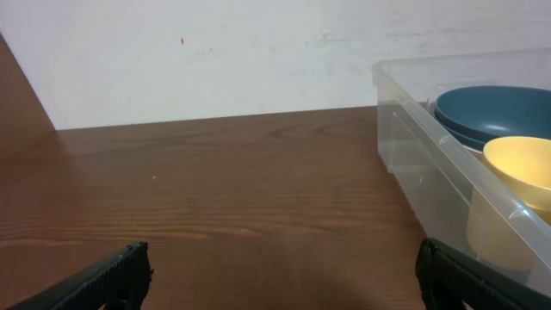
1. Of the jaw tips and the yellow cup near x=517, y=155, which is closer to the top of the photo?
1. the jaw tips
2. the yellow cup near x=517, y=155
2
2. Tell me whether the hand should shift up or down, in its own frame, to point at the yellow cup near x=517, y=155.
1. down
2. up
1
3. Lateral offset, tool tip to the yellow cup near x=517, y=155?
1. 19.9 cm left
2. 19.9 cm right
2
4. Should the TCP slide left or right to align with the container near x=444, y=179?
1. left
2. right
2
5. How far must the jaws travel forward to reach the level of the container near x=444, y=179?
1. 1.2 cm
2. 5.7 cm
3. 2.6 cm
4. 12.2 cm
4
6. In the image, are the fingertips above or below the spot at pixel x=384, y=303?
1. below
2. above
2
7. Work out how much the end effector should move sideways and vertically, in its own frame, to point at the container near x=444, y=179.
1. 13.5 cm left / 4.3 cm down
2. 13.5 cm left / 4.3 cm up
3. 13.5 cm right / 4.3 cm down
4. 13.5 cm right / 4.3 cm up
3
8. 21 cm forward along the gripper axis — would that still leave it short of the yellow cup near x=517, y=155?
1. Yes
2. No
2
